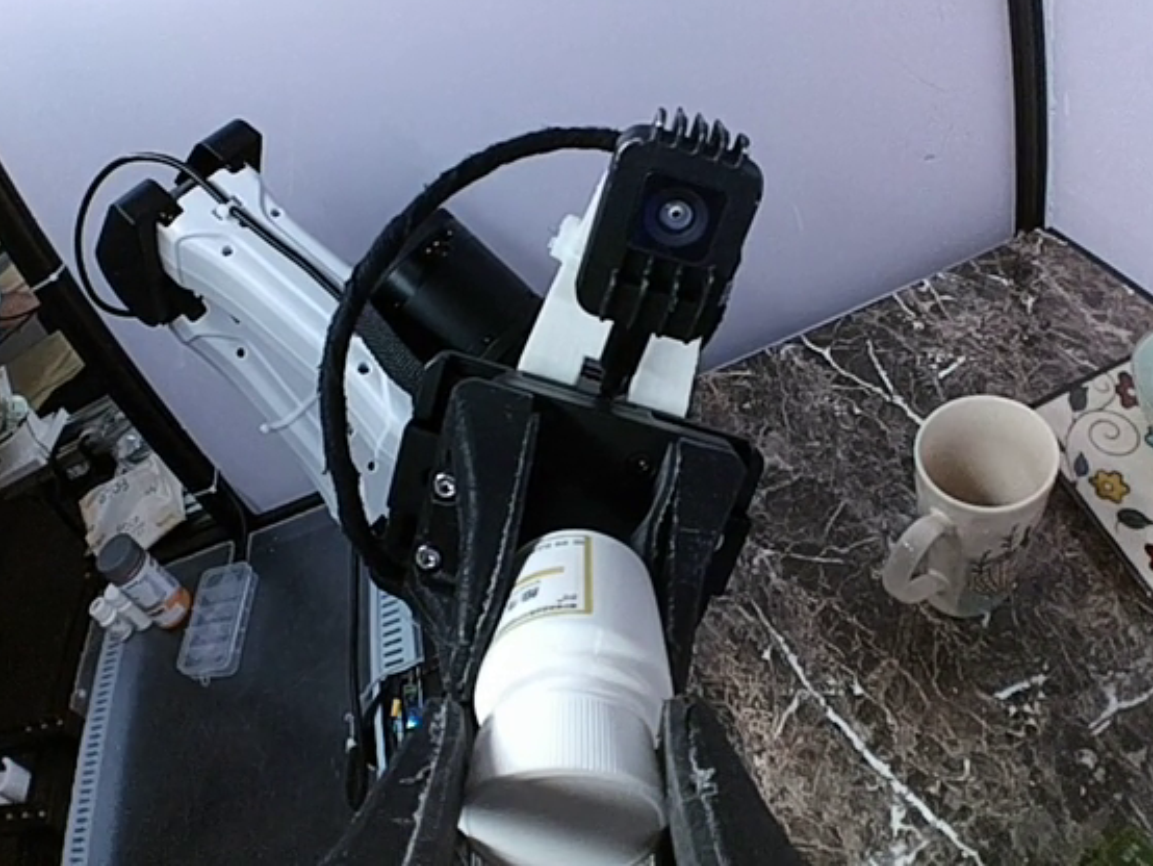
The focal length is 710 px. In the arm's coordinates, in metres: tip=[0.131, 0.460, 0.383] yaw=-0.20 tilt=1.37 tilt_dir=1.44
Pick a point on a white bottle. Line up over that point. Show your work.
White bottle: pixel (565, 787)
Going straight down, the gripper lands at: (564, 730)
Offset right in the picture ≈ 0.004 m
Offset up in the picture ≈ -0.014 m
Picture right, in the arm's axes = (cos(yaw), sin(yaw)) = (cos(-0.20), sin(-0.20)) = (0.980, -0.199)
Picture up, in the arm's axes = (-sin(yaw), cos(yaw)) = (0.199, 0.980)
Move = offset right × picture right + offset up × picture up = 0.004 × (0.980, -0.199) + (-0.014) × (0.199, 0.980) = (0.001, -0.015) m
Goal = tip + move = (0.131, 0.460) + (0.001, -0.015) = (0.132, 0.445) m
Length of the move = √(0.001² + (-0.015)²) = 0.015 m
Already lined up (within 0.02 m)? 0.015 < 0.02, so yes
